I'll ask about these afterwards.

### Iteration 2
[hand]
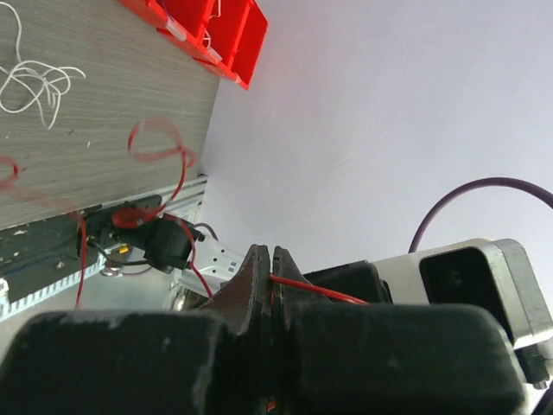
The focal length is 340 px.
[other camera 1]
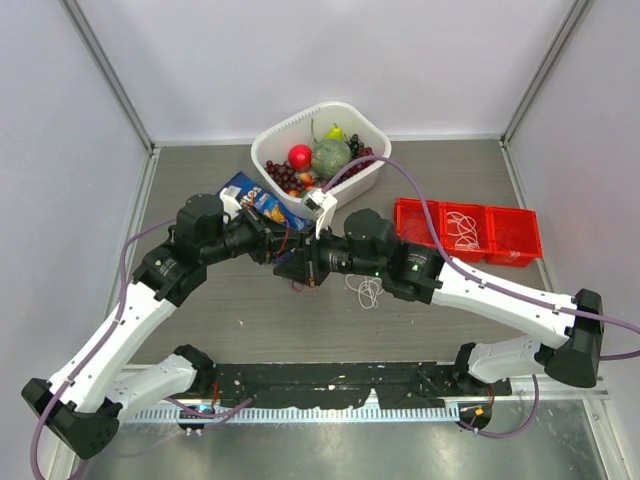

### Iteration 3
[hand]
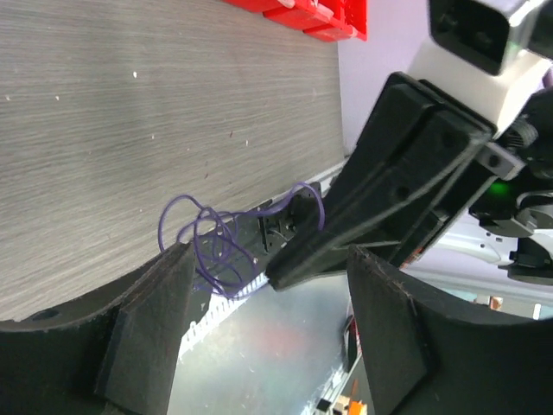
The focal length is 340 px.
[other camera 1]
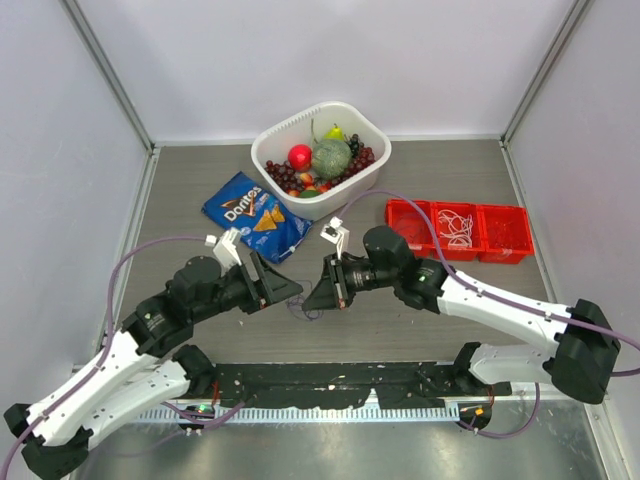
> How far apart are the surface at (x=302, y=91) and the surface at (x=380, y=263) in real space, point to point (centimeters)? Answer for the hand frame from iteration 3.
54.1 centimetres
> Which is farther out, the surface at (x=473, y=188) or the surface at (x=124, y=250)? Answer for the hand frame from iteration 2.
the surface at (x=473, y=188)
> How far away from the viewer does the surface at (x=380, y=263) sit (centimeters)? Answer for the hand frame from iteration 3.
11.6 centimetres
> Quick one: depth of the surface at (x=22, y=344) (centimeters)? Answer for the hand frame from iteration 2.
3.2 centimetres
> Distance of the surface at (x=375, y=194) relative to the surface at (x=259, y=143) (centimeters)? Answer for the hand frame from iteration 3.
35.8 centimetres
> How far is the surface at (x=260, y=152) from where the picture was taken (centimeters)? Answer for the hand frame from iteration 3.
51.4 centimetres
